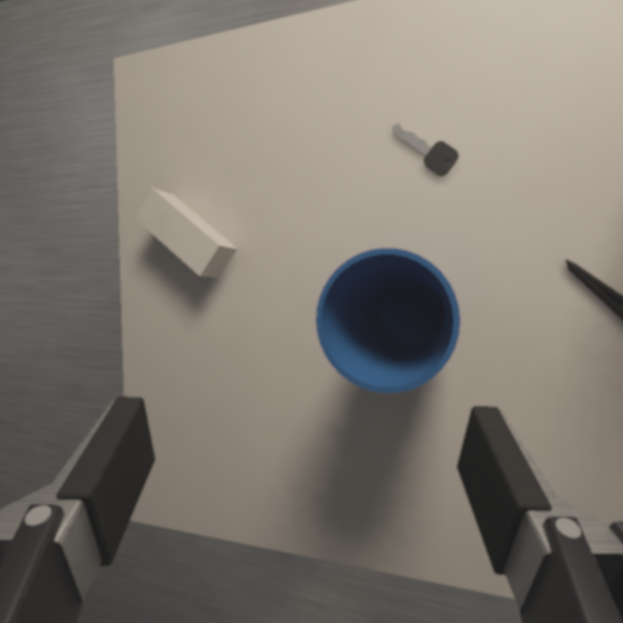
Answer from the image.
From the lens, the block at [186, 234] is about 340 millimetres away.
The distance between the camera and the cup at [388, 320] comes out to 311 millimetres.
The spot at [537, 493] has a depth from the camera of 98 millimetres.
